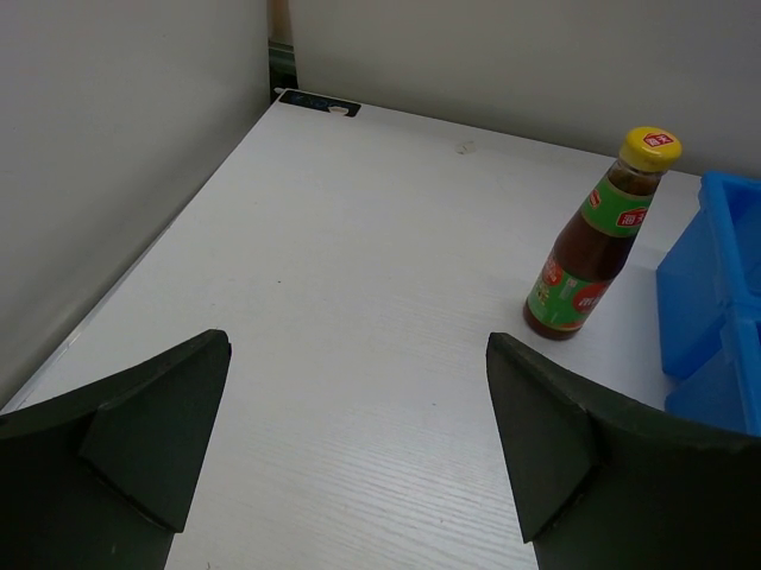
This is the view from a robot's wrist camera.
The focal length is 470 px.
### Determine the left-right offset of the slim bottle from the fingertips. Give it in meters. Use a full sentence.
The horizontal offset in the image from the tool tip to the slim bottle is 0.162 m to the right.

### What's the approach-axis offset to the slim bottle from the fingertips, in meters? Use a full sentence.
Moving straight along its axis, the tool tip reaches the level of the slim bottle after 0.154 m.

